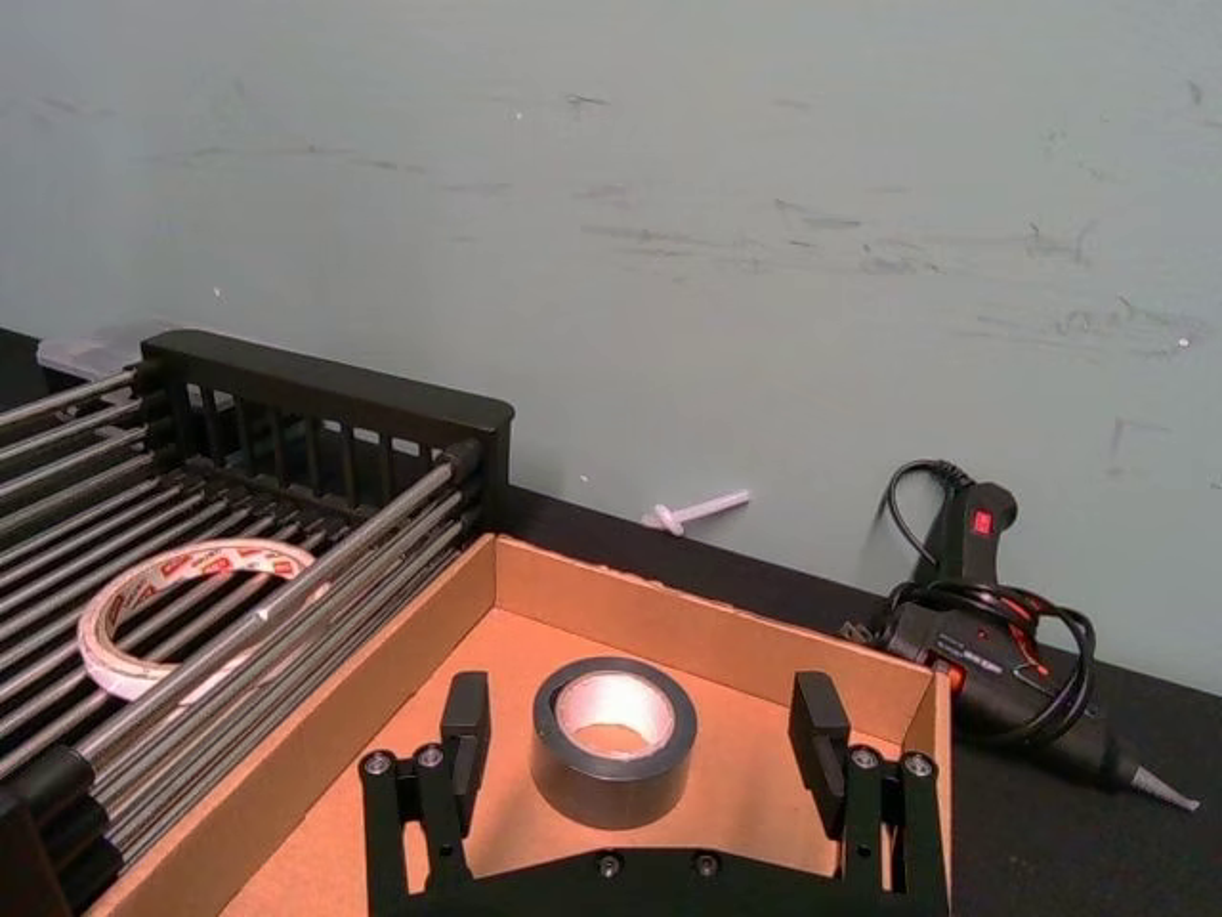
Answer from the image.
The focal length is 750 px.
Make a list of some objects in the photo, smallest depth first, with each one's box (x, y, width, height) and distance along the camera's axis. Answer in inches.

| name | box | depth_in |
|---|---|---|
| cardboard box | [92, 537, 859, 380] | 9.6 |
| white tape roll | [78, 539, 235, 166] | 10.8 |
| gray duct tape roll | [531, 657, 166, 172] | 11.7 |
| black metal rack | [0, 331, 514, 582] | 16.3 |
| white plastic anchor | [642, 491, 108, 46] | 17.1 |
| clear plastic container | [36, 319, 143, 63] | 18.5 |

